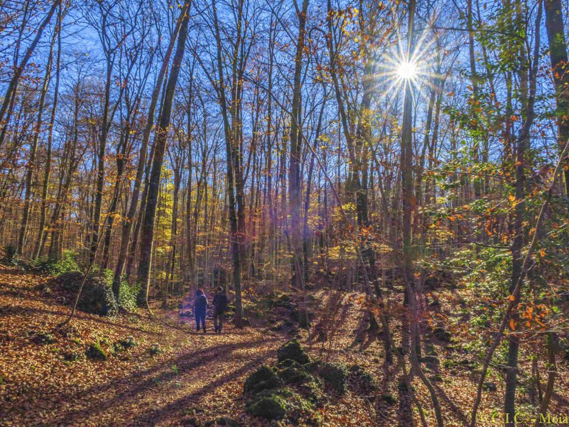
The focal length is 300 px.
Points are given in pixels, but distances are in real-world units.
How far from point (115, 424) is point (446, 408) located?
7.22 metres

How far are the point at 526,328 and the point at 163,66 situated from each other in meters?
13.2

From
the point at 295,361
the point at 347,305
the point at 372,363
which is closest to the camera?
the point at 295,361

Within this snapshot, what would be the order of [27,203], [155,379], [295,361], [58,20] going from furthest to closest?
1. [27,203]
2. [58,20]
3. [295,361]
4. [155,379]

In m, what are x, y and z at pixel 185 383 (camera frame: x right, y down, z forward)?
(-2.09, 3.59, 6.38)

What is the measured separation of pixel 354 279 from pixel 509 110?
19168 mm

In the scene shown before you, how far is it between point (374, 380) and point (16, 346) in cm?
774

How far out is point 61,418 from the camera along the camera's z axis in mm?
4387

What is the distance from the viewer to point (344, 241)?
5.19 m

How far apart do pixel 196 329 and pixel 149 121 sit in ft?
26.5

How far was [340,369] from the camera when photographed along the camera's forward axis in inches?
285

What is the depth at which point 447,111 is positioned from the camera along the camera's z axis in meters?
5.33

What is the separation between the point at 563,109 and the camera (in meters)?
4.46

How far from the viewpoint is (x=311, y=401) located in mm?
6090

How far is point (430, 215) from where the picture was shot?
5.29 m

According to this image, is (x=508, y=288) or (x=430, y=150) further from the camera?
(x=430, y=150)

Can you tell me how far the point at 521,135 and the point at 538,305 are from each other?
286cm

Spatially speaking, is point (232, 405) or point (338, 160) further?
point (338, 160)

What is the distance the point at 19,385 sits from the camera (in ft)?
15.3

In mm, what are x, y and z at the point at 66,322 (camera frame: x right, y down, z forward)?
(-4886, 2457, 6777)

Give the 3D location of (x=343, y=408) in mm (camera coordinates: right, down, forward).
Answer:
(1250, 4116, 6379)

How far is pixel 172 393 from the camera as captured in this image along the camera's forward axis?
579 cm

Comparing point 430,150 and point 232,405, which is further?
point 430,150
